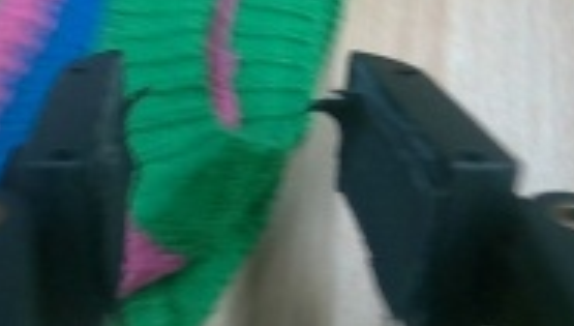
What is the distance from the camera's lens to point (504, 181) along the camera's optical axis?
7.9 centimetres

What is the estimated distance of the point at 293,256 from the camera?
0.433ft

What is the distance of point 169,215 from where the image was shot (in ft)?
0.376

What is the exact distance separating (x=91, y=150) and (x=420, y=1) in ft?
0.335

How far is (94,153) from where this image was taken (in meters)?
0.076

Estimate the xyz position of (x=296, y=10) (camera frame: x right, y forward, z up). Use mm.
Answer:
(1, 143, 32)

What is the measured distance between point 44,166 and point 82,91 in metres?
0.019

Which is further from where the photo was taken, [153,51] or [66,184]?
[153,51]

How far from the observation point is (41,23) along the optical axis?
5.32 inches

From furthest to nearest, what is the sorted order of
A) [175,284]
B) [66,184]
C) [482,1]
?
[482,1], [175,284], [66,184]

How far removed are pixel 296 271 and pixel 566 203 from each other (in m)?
0.062

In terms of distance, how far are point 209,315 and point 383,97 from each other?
0.181 feet

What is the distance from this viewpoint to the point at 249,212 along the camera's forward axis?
0.128 metres

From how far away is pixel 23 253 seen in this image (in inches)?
2.56

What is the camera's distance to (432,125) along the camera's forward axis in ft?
0.283

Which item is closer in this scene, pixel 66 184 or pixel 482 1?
pixel 66 184

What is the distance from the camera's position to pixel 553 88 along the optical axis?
0.151 meters

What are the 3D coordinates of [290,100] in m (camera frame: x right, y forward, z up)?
(0.000, 0.132, 0.012)

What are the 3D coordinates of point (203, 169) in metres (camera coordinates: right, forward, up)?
(-0.015, 0.119, -0.001)

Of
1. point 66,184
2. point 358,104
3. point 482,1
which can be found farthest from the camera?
point 482,1

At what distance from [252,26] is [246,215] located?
1.54 inches

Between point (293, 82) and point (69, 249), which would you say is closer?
point (69, 249)
